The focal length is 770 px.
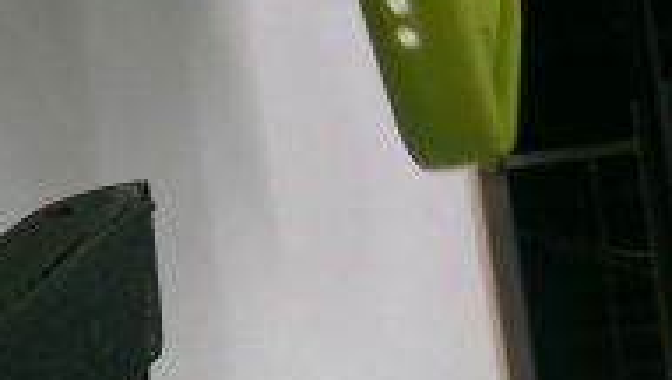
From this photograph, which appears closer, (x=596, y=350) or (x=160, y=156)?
(x=160, y=156)

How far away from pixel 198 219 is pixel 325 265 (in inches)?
2.63

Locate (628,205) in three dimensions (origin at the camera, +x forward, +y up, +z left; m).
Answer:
(1.527, -0.034, -0.607)

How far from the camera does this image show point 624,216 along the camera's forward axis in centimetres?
153.5

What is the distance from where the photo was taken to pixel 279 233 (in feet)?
0.76

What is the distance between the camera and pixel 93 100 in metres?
0.17

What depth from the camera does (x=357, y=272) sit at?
0.28 meters

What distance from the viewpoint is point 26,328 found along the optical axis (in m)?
0.07

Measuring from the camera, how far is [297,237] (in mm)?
242

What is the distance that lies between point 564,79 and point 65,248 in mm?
1493

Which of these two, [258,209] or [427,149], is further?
[258,209]

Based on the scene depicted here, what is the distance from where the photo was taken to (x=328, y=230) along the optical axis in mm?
262

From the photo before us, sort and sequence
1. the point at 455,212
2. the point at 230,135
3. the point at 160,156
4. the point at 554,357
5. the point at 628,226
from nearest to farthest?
the point at 160,156, the point at 230,135, the point at 455,212, the point at 628,226, the point at 554,357

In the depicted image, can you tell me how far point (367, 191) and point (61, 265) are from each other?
223 millimetres

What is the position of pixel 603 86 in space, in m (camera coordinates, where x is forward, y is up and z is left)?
(1.451, 0.205, -0.529)

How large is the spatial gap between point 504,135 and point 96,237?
2.06 inches

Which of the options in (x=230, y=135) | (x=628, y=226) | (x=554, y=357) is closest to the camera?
(x=230, y=135)

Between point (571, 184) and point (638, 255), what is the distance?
0.671 ft

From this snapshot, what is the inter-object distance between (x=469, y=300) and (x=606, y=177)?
4.056 feet

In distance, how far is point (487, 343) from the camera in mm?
410

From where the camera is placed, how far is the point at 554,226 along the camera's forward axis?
1.59 m

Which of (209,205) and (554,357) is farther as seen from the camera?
(554,357)

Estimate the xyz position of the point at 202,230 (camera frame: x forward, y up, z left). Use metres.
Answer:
(0.200, -0.010, 0.033)
